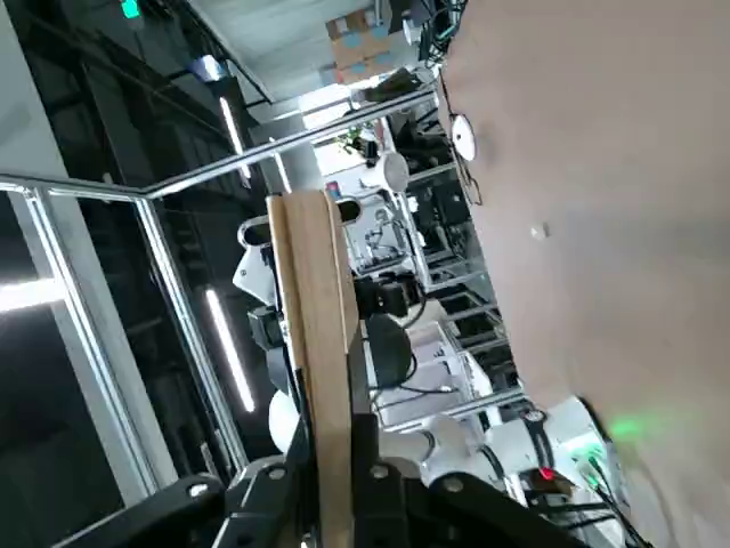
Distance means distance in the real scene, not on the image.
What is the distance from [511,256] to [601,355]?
1.543 feet

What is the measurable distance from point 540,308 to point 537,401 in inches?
19.93

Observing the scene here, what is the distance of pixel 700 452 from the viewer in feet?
2.003

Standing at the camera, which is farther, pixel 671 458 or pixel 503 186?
pixel 503 186

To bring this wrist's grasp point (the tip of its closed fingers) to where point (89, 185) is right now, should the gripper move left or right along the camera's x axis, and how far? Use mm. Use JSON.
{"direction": "left", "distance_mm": 864}

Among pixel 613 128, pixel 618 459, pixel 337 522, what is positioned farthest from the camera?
pixel 618 459

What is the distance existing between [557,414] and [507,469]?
172 millimetres

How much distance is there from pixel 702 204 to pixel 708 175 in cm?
3.7

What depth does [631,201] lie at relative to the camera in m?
0.594

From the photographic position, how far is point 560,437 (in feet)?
3.210

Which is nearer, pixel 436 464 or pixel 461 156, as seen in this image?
pixel 436 464

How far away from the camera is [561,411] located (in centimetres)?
102.2

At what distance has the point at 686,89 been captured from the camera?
1.445 feet

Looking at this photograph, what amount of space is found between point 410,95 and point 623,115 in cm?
115.0

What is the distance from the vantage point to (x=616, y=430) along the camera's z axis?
0.887 meters

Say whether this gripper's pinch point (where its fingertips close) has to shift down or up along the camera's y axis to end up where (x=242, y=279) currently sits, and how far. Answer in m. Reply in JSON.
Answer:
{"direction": "up", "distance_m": 0.051}

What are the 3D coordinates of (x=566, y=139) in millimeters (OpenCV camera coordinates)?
(329, -225, 724)

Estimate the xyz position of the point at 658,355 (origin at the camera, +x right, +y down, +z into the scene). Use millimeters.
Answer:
(428, 117, 642)

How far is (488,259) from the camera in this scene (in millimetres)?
1573

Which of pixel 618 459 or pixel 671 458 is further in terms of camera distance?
pixel 618 459

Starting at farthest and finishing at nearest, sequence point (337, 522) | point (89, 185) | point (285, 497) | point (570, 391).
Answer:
point (89, 185)
point (570, 391)
point (337, 522)
point (285, 497)

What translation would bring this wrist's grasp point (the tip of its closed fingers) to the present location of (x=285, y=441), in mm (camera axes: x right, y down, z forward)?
(-127, 224, 586)

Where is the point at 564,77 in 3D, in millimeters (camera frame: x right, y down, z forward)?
(300, -302, 666)

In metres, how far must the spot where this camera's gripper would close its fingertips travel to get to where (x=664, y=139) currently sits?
0.523

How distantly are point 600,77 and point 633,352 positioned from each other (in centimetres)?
43.0

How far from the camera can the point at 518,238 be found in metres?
1.152

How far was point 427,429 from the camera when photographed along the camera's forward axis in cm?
106.8
